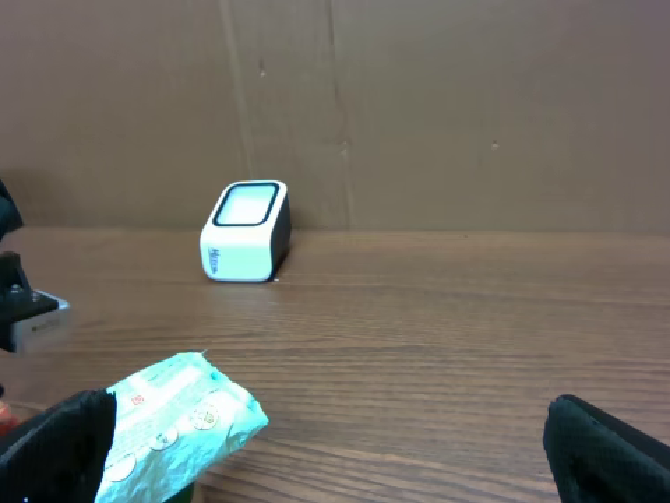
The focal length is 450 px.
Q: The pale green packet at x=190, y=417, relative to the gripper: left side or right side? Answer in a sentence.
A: The lateral correction needed for the pale green packet at x=190, y=417 is to the left.
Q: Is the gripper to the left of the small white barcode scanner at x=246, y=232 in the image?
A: nope
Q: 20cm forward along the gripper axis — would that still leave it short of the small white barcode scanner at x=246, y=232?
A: yep
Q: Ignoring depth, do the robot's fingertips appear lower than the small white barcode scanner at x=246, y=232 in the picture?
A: Yep.
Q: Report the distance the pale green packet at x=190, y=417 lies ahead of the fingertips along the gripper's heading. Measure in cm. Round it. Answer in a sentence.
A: Counting only the direction the gripper points, the pale green packet at x=190, y=417 is ahead of the jaw tips by 9cm.
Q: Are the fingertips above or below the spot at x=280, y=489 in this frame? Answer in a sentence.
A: The fingertips appear above the spot at x=280, y=489 in the frame.
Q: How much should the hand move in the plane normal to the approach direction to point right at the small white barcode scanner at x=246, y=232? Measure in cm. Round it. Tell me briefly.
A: Go 10cm left and 13cm down.
